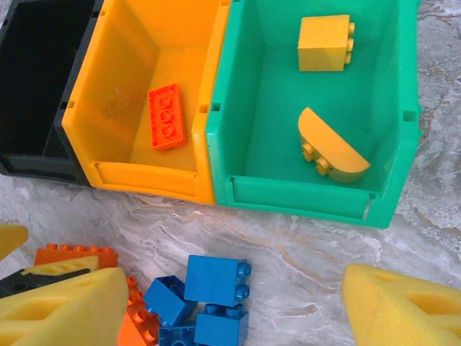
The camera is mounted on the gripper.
1. Which is nearer the gripper, the orange-yellow bin at pixel 144,180 or the black bin at pixel 36,86? Answer in a sentence.
The orange-yellow bin is the nearer one.
2. If you want to line up with the green bin at pixel 288,194, is it a left or a right move? Tell me briefly.
Right!
3. What forward advance puts the fingertips level with the green bin at pixel 288,194? Answer in a sentence.
It's 9.8 cm.
